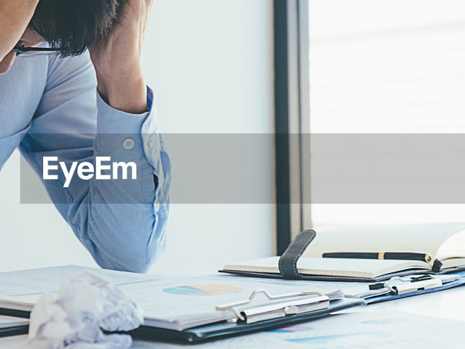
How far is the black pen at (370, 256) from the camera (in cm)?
106.8
